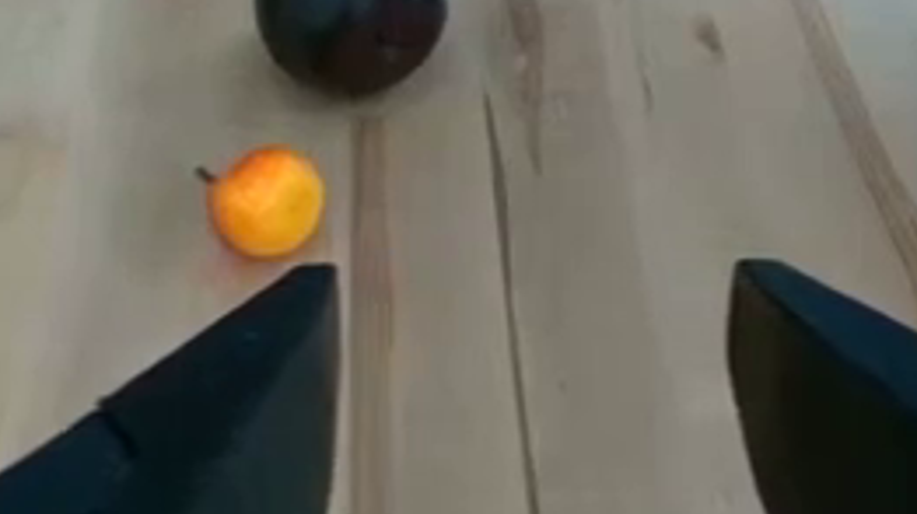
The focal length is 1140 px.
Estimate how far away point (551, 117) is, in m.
0.380
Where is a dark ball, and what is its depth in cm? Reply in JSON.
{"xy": [355, 8], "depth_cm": 34.2}
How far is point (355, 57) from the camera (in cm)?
34.9
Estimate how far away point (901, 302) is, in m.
0.337
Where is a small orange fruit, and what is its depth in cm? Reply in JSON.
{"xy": [267, 194], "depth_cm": 31.5}
